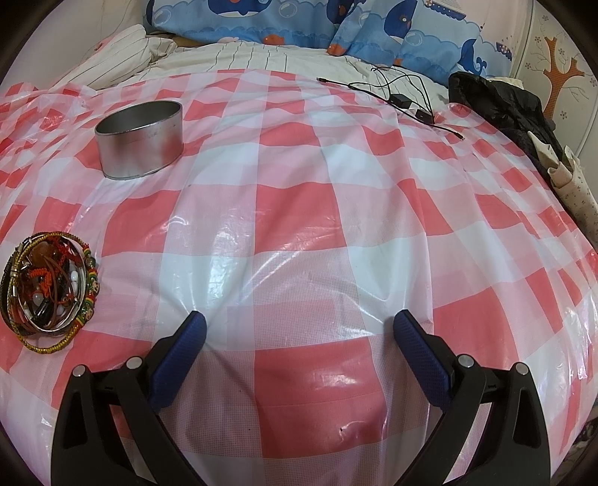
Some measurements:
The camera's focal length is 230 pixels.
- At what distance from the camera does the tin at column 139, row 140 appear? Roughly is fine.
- The camera is 0.15 m from the tin at column 139, row 140.
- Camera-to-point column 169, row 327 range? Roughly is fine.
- Estimated at 0.09 m.
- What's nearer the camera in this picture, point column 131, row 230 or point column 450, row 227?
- It looks like point column 131, row 230 is nearer.
